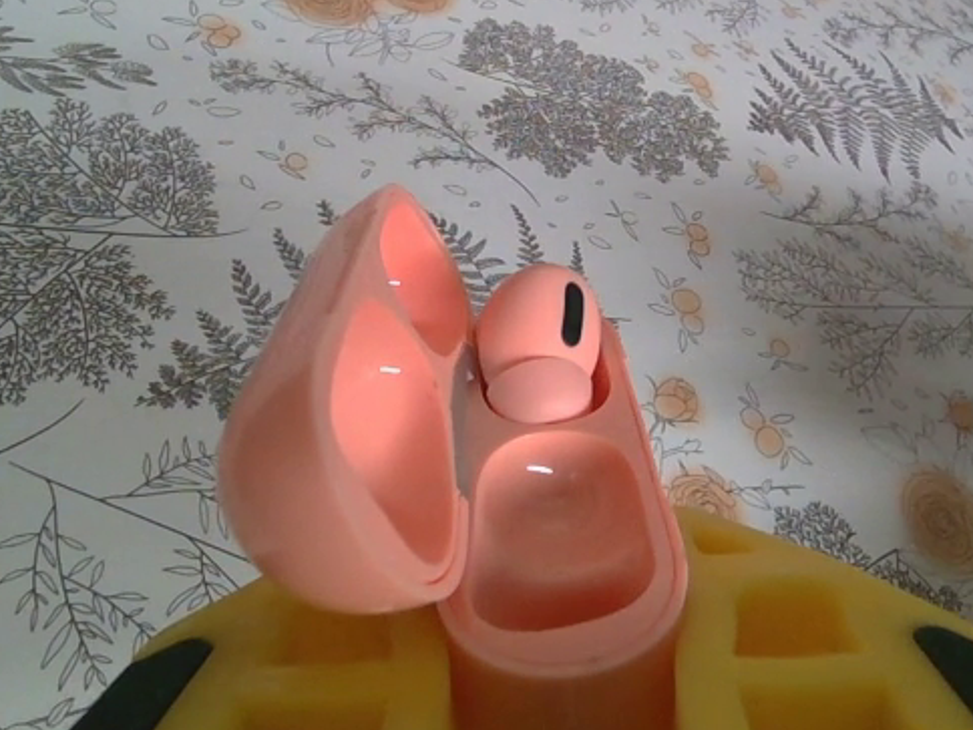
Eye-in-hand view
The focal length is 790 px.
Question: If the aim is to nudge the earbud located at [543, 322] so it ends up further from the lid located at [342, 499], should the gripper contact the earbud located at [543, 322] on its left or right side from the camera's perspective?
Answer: left

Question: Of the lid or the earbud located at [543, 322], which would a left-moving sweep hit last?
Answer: the lid

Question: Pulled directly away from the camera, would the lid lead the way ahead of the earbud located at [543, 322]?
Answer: no

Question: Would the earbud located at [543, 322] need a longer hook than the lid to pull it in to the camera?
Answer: yes

